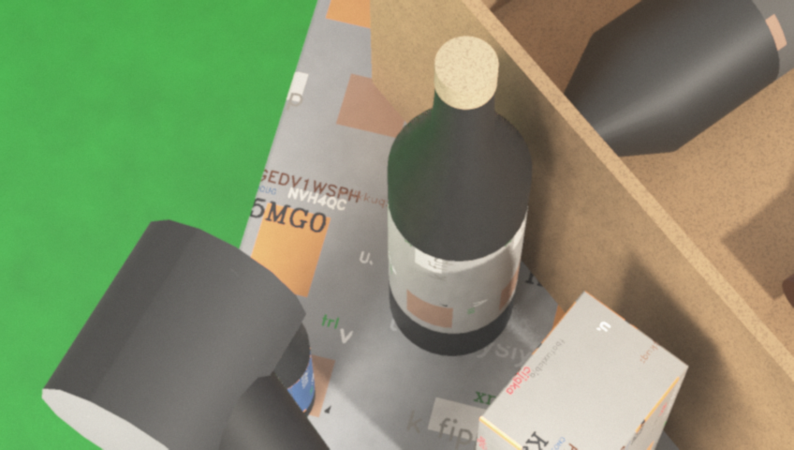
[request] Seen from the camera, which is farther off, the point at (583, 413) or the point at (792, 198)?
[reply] The point at (792, 198).
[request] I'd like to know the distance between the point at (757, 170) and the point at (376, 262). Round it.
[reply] 25 centimetres.
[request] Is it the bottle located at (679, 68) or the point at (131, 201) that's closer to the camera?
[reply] The bottle located at (679, 68).
